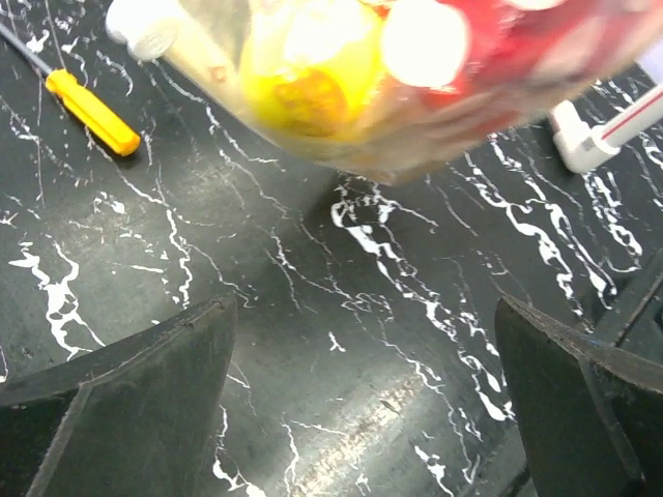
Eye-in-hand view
range to the bag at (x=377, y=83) from gripper tips (millimetres): 72
